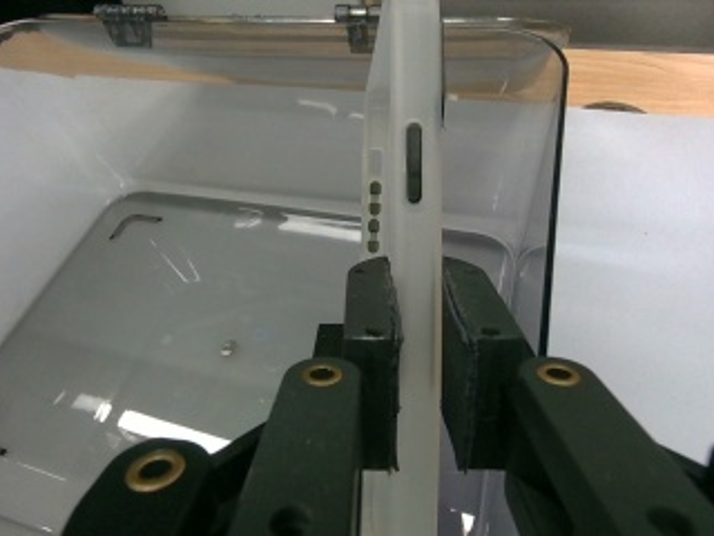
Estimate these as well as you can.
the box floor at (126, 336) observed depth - 0.22 m
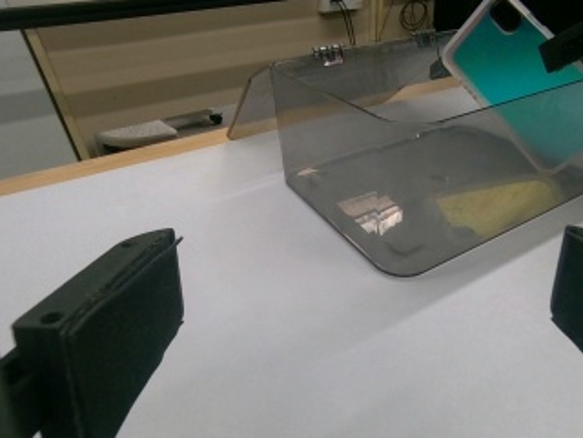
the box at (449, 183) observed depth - 0.20 m
